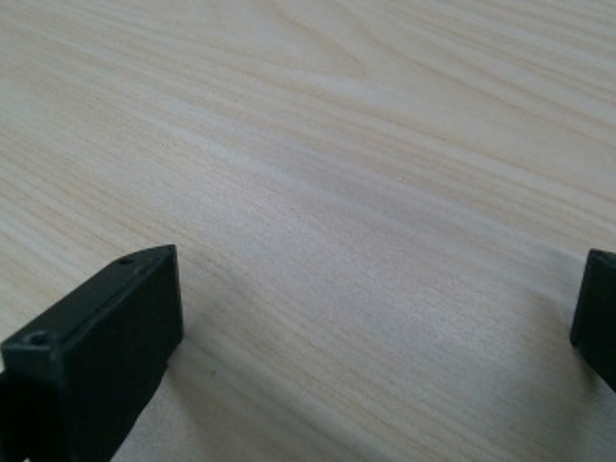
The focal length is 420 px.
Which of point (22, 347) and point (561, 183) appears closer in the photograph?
point (22, 347)

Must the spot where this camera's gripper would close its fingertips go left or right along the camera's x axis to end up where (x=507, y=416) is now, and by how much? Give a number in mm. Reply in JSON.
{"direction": "right", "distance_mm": 28}

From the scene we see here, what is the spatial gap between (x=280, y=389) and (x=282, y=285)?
25 mm

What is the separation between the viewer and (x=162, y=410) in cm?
9.5

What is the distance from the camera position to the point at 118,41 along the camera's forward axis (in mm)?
150

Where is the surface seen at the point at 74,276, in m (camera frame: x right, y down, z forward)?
(-0.059, 0.012, 0.110)

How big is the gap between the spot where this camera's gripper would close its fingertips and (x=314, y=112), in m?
0.049

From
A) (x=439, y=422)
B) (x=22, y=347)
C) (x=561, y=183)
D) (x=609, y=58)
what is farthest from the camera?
(x=609, y=58)

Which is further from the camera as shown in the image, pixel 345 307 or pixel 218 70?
pixel 218 70

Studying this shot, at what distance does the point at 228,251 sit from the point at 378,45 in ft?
0.291

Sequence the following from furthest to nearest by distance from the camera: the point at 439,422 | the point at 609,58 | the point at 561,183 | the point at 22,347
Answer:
1. the point at 609,58
2. the point at 561,183
3. the point at 439,422
4. the point at 22,347

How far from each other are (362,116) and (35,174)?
9.8cm

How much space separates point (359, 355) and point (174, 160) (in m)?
0.076

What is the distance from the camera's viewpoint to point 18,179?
12.5cm

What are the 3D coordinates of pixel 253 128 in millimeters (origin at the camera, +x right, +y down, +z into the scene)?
(-16, -31, 129)

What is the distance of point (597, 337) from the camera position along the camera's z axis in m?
0.075

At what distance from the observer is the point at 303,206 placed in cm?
11.5

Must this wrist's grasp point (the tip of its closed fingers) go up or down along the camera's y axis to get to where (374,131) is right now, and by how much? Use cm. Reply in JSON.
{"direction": "up", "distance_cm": 3.6}

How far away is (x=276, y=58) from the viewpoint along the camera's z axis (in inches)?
5.59

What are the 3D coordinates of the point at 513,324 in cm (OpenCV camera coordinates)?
(4.9, 2.2, 9.7)

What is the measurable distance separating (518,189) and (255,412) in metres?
0.090

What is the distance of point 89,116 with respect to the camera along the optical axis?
0.135m

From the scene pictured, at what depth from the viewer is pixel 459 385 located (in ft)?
0.303

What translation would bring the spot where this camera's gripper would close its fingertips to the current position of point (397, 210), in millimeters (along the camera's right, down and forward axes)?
(9, -12, 2)

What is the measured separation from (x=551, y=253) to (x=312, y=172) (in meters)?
0.068

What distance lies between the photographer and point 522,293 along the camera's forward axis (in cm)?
10.1

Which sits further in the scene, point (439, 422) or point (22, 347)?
point (439, 422)
